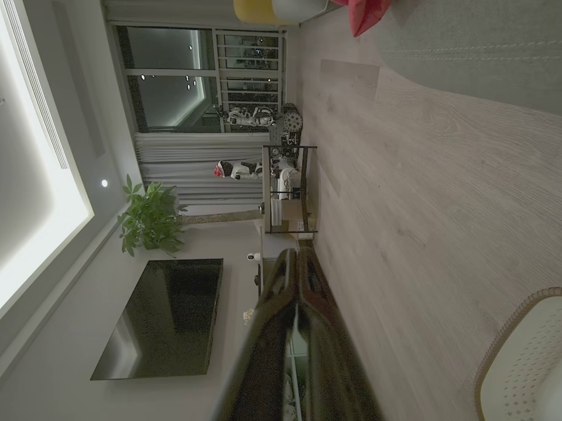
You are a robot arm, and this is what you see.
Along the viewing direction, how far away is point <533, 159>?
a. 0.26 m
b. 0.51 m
b.
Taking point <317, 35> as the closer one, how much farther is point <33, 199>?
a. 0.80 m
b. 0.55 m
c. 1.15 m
b.
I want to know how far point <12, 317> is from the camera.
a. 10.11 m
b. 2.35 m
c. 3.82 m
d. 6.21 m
b.
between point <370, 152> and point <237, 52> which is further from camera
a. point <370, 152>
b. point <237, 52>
b.
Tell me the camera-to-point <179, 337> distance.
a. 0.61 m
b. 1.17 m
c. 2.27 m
c.
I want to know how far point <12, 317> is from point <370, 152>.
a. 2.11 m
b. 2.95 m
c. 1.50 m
b.
